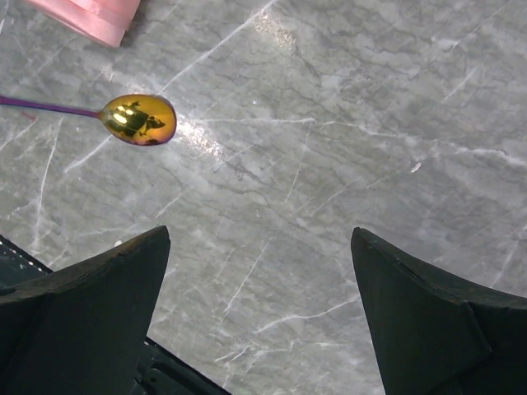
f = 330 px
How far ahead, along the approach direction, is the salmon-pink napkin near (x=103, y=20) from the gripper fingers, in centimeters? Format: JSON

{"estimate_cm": 16}

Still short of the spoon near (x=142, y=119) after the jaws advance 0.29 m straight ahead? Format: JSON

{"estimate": false}

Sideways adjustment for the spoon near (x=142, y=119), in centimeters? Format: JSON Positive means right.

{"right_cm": -9}

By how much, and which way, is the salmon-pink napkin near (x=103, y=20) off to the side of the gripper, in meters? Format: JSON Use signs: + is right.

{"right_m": -0.11}

